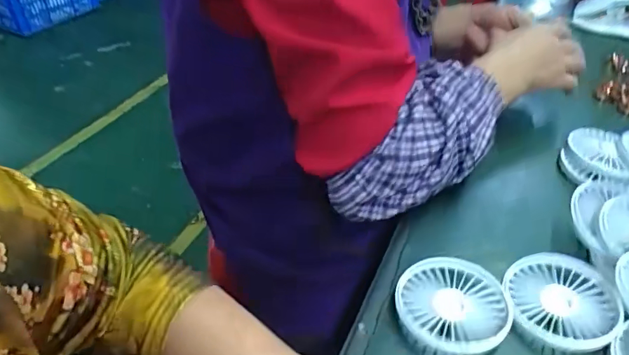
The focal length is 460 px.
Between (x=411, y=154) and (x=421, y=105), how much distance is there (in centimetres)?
4.6

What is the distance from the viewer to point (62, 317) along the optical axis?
263 millimetres

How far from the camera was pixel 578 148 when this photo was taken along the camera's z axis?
50.0 cm

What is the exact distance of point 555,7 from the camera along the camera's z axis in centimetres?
92.7

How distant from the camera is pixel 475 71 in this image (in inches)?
18.48

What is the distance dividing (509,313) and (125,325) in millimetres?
275

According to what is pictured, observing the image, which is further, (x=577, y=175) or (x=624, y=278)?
(x=577, y=175)

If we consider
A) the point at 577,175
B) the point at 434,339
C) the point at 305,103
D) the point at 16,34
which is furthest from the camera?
the point at 16,34

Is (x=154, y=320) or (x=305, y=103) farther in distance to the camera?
(x=305, y=103)

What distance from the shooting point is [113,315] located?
0.30 meters

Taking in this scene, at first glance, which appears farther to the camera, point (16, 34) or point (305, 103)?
point (16, 34)

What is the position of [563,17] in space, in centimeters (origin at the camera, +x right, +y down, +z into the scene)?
(51.5, -32.9, 93.2)

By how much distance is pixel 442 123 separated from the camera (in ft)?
1.37

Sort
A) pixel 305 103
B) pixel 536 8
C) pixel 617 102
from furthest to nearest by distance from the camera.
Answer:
pixel 536 8, pixel 617 102, pixel 305 103

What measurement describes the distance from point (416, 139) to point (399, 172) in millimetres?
34

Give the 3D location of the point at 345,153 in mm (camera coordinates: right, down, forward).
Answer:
(28, -21, 402)

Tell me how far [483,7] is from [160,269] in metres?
0.57

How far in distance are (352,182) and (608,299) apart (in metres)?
0.23

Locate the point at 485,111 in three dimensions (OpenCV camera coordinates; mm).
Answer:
(167, -64, 443)

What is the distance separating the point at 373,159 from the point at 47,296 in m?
0.26

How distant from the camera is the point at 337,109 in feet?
1.24

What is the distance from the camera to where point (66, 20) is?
1.86 m

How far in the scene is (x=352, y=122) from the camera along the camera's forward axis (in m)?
0.39
